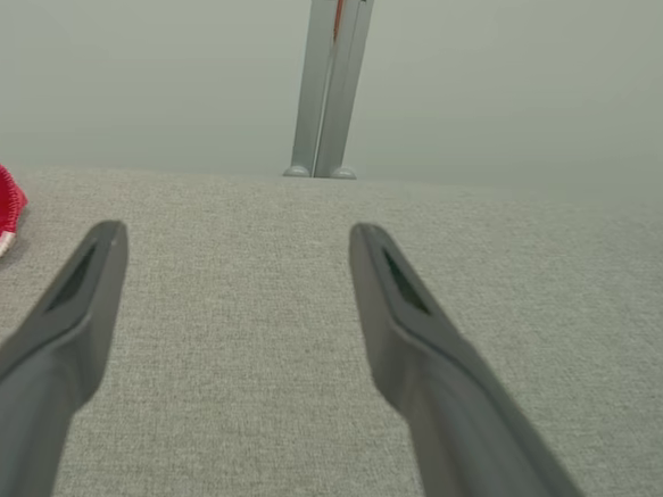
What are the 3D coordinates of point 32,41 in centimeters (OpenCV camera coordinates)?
(-37.0, -26.0, 62.7)

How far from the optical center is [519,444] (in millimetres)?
70

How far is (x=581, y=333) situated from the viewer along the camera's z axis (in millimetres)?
336

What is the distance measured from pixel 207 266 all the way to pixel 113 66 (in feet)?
1.521

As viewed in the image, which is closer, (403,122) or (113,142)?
(113,142)

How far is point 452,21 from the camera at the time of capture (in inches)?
28.50

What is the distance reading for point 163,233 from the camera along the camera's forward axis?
13.83 inches

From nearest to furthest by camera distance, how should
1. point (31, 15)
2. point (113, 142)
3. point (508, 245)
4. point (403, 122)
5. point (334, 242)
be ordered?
point (334, 242)
point (508, 245)
point (31, 15)
point (113, 142)
point (403, 122)

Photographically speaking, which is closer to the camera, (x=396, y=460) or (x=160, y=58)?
(x=396, y=460)

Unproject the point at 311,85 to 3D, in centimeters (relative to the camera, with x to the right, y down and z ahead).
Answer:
(-2.6, -21.6, 73.6)

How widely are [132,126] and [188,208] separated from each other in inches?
15.32

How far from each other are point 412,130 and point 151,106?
35.9cm

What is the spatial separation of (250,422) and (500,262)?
21.2 centimetres

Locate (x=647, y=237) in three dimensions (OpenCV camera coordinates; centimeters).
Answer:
(23.2, -1.0, 46.5)

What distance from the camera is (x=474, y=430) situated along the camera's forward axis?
2.82 inches

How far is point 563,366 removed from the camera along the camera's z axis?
308 millimetres

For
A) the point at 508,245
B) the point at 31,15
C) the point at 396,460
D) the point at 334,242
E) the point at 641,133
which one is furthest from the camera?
the point at 641,133

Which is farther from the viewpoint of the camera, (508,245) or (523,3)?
(523,3)

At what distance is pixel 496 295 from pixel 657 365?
3.27 inches

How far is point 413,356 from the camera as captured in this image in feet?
0.272

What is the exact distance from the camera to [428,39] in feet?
2.398

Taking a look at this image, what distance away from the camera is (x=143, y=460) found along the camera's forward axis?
21.8 cm

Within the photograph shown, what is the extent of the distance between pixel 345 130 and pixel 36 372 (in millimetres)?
736
